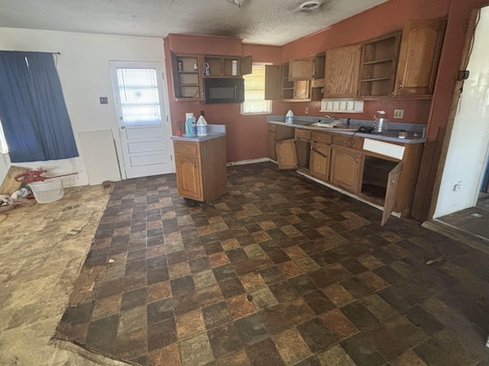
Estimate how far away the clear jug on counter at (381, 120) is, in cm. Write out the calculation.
Edges: (381, 110), (380, 132)
True size ≈ 31.1 cm
Size in the image = sqrt((381 - 380)^2 + (132 - 110)^2) = 22 px
Focal length ≈ 220 px
Distance = focal length * true size / size in the image = 220 * 31.1 / 22 = 311.0 cm
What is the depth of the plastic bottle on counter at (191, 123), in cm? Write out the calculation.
Edges: (190, 112), (190, 137)
True size ≈ 34.8 cm
Size in the image = 137 - 112 = 25 px
Distance = focal length * true size / size in the image = 220 * 34.8 / 25 = 306.2 cm
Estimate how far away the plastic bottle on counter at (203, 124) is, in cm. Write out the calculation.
Edges: (202, 110), (202, 136)
True size ≈ 36.4 cm
Size in the image = 136 - 110 = 26 px
Distance = focal length * true size / size in the image = 220 * 36.4 / 26 = 308.0 cm
